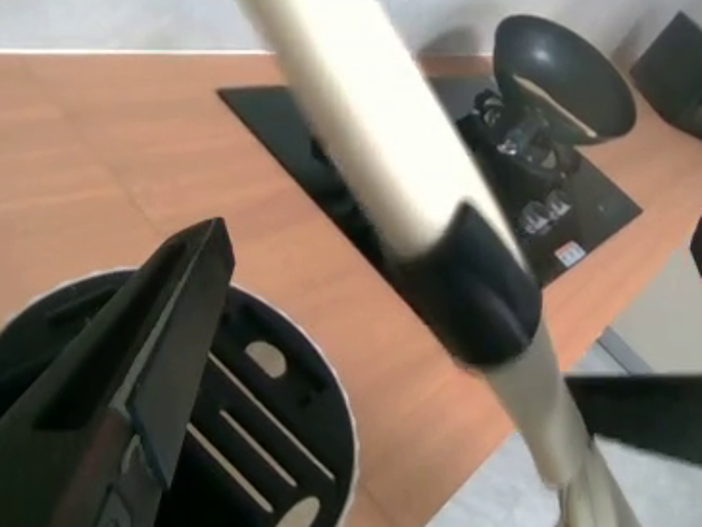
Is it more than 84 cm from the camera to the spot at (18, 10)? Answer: no
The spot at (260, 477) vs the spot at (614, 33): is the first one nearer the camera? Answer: yes
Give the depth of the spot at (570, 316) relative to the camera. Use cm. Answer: The depth is 71.7 cm.
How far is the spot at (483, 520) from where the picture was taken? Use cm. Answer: Depth: 140.4 cm.
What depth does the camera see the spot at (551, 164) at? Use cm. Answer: Depth: 87.4 cm.
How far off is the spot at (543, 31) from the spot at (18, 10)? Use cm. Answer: ~71.6 cm
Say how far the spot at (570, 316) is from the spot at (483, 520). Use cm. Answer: Around 86.5 cm, point to point.
